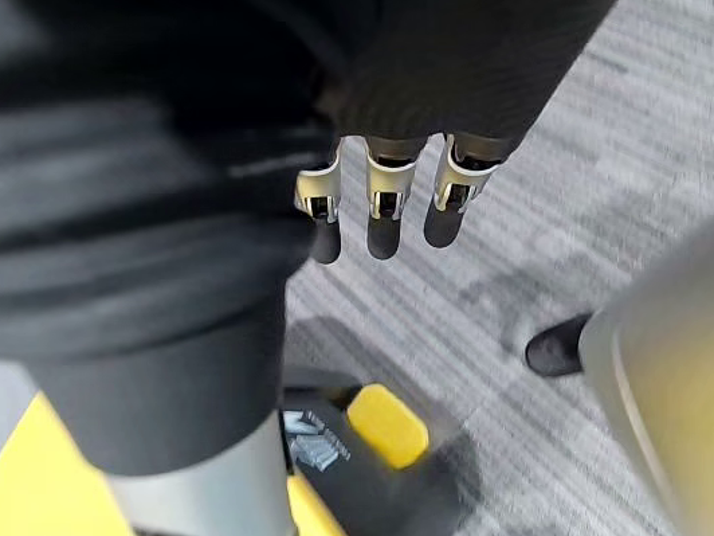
Query: Which is at a greater distance from the camera, the yellow pedal at 388,426 or the small dark label at 314,443?
Result: the yellow pedal
Query: need distance the yellow pedal at 388,426 to the small dark label at 314,443
(in centimetres) Roughly is fine.
Result: 21cm
Query: Camera-to-surface at 494,484 range (centimetres)? Roughly is fine.
Result: 54cm
Query: Estimate the camera's range to the surface at 459,482. (in centimetres) Roughly is fine.
Result: 55cm
